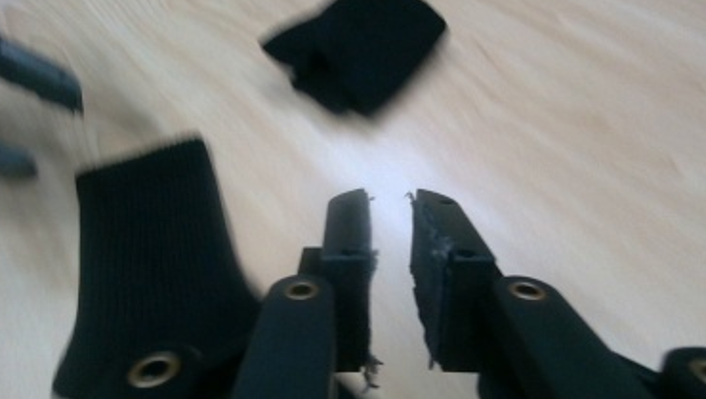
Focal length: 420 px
By what amount is point column 67, row 44 deeper than the flat sock located at column 149, row 256, in inches?
The gap is 3.9 inches.
Give the 3D distance separating the flat sock located at column 149, row 256 and the folded sock located at column 359, row 41. Give it in inches.
That's roughly 6.5 inches.
How far does the camera sit from the folded sock located at column 359, row 41, in inches?
Roughly 9.6 inches.
From where the camera is, is point column 83, row 81 the more distant one compared to point column 289, row 241? Yes or no?
yes
Estimate the distance from the camera to point column 231, row 138. Give it in inches.
9.8 inches, roughly.
depth of point column 243, row 315
Give it in inches.
Approximately 7.5 inches.
what depth is point column 123, row 226 at
Give it in inches.
The depth is 8.5 inches.
Please give distance of point column 123, row 226 from point column 67, row 44. Give it in inches.
Looks like 7.1 inches.
